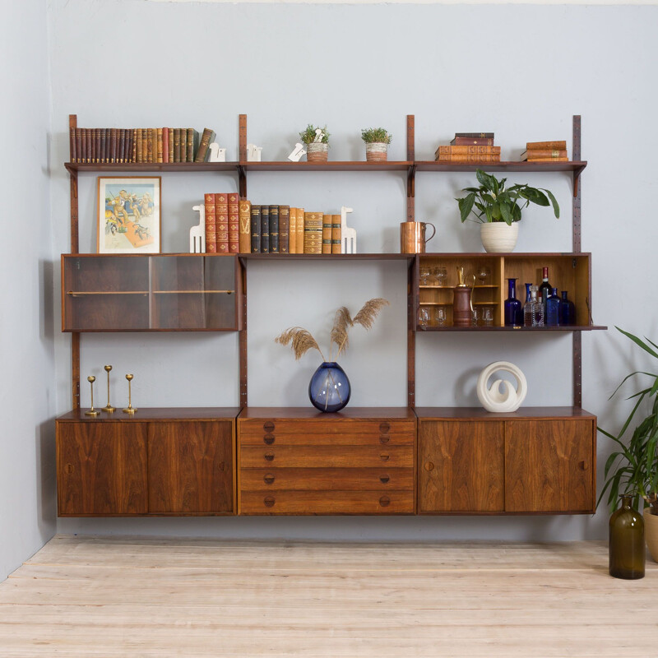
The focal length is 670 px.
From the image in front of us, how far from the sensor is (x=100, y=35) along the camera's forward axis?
12.2ft

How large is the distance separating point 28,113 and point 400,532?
3.01 metres

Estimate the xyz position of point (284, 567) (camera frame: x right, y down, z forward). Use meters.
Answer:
(-0.22, 1.18, 3.31)

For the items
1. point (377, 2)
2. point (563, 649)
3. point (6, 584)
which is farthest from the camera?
point (377, 2)

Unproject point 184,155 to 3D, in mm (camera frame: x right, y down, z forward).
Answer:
(-772, -926, 3576)

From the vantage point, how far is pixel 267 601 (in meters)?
2.91

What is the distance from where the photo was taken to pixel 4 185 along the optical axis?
3.18 m

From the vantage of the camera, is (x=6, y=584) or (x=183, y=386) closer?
(x=6, y=584)

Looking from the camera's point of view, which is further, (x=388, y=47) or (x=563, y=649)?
(x=388, y=47)

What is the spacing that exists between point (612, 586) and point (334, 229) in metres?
2.18

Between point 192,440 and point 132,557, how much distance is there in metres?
0.68

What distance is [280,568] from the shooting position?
3.29m

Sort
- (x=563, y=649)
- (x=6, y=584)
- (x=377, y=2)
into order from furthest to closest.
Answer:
(x=377, y=2) → (x=6, y=584) → (x=563, y=649)

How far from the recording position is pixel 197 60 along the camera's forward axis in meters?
3.74

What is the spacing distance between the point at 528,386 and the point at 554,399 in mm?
162

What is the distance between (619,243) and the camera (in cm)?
377

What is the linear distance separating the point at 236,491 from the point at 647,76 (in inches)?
126

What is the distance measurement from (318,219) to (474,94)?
116cm

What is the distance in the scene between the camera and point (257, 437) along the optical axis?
342 cm

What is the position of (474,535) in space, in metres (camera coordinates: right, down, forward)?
(0.82, 1.16, 3.76)

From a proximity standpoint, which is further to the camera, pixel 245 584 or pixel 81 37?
pixel 81 37

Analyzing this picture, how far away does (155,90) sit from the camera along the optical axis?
374 cm

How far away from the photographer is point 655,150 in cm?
375
